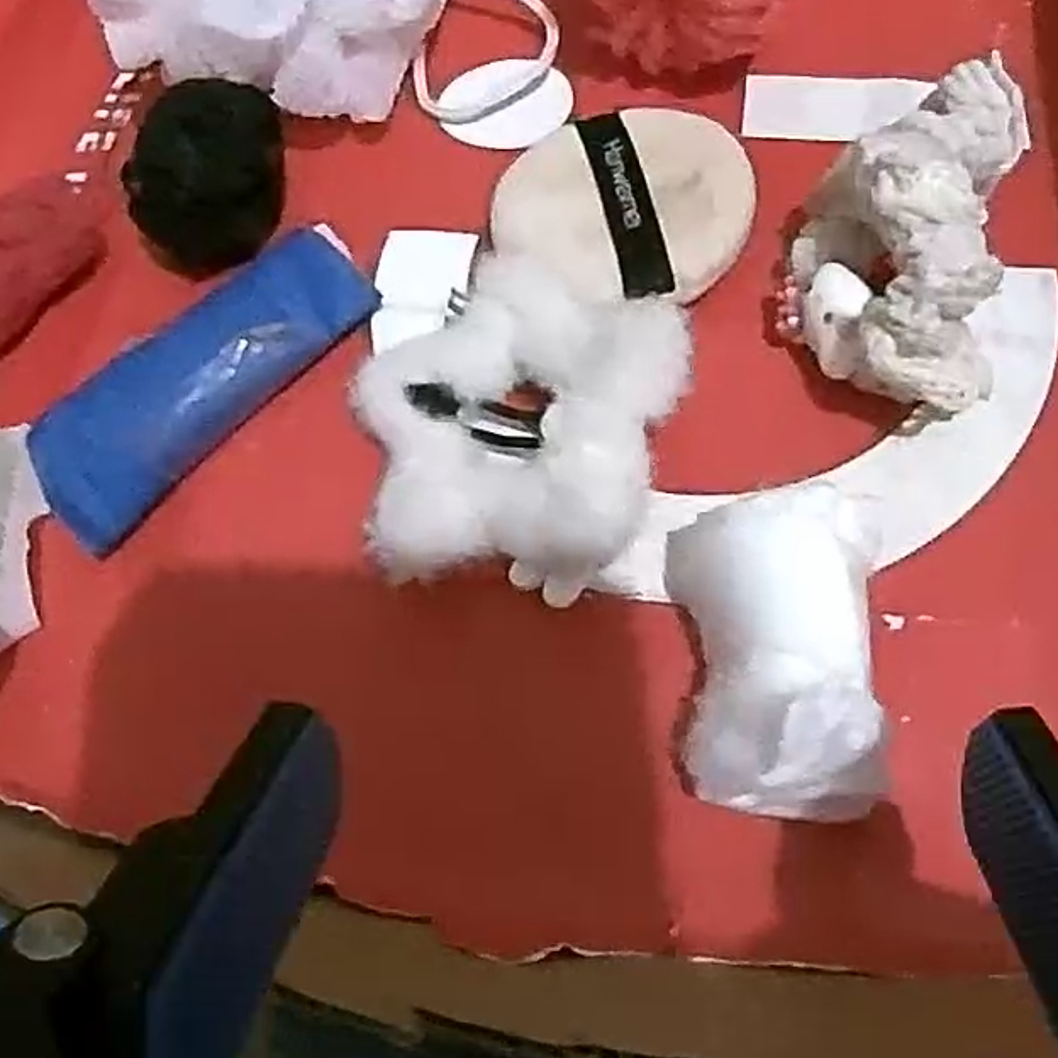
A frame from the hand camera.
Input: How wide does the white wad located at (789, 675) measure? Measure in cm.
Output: around 2.6 cm
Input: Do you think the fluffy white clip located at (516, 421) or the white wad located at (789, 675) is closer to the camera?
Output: the white wad
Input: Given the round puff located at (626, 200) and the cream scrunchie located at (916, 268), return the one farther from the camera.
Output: the round puff
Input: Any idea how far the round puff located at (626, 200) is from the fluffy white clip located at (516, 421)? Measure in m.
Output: around 0.052 m
